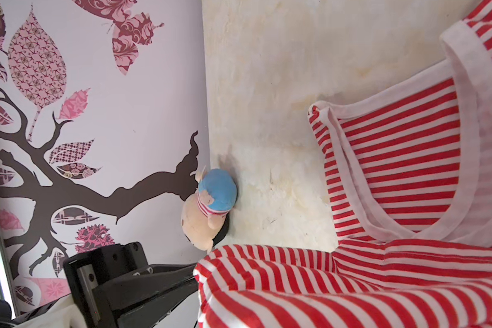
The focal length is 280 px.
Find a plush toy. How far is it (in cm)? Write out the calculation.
Pixel: (205, 208)
Edge pixels: (193, 244), (222, 169)
Size in pixels = √((222 - 193)² + (244 - 169)²) = 80 px
Actual size ≈ 15.7 cm
Distance = focal length × actual size / size in pixels = 280 × 15.7 / 80 = 55.0 cm
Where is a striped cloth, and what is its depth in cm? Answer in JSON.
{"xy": [484, 255], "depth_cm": 18.0}
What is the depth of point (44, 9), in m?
0.544
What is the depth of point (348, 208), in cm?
28.2
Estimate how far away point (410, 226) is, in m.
0.236
